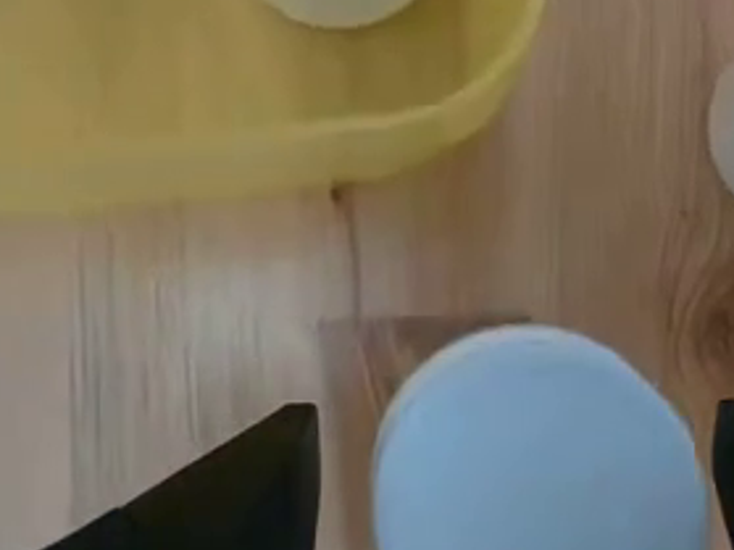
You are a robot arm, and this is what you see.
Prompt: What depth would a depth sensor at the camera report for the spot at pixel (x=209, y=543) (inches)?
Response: Roughly 2.8 in

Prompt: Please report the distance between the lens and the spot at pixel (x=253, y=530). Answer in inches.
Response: Roughly 3.1 in

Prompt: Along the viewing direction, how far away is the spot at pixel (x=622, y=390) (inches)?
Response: Roughly 3.4 in

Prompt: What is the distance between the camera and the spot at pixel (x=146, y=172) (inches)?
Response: Roughly 4.7 in

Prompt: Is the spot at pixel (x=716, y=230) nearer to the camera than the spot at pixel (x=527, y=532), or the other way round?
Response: The spot at pixel (x=527, y=532)

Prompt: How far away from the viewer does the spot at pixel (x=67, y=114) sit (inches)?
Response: Roughly 6.7 in

